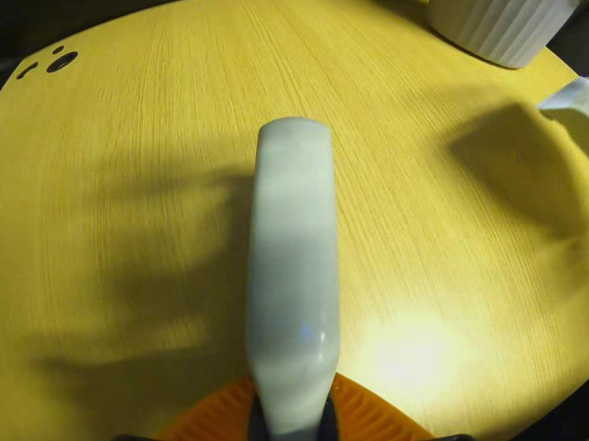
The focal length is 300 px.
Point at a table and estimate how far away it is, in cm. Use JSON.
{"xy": [135, 175], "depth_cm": 19.9}
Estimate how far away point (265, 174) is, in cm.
11.8
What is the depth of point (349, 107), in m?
0.223
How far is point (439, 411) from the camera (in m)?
0.157
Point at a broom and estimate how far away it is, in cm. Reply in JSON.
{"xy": [293, 270], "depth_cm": 10.2}
